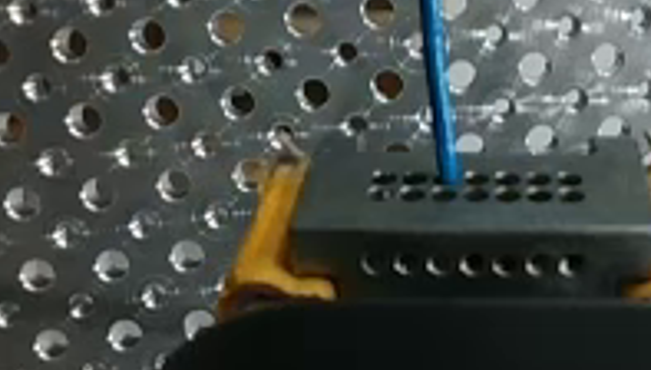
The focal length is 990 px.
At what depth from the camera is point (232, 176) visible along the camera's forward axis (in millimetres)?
293

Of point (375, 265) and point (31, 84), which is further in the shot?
point (31, 84)

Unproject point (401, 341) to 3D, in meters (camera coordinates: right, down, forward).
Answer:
(0.006, 0.013, 0.085)

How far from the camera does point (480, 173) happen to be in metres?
0.119

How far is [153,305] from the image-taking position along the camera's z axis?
30.3cm

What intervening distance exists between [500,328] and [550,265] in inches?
1.15

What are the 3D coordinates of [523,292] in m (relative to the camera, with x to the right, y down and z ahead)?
(0.023, 0.013, 0.114)

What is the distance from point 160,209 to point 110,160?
0.065 feet

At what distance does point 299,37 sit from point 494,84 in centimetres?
5.6

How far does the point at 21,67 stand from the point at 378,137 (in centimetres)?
9.6

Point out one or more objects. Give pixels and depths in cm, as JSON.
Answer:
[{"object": "black connector", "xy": [470, 216], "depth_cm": 11.2}]

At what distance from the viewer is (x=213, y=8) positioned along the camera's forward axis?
27.8 centimetres

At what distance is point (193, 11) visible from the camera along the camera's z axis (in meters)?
0.277

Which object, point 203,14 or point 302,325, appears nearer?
point 302,325

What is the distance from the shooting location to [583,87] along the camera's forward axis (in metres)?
0.277

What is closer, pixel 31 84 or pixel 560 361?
pixel 560 361

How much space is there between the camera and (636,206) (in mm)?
111

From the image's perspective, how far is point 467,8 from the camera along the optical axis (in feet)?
0.905
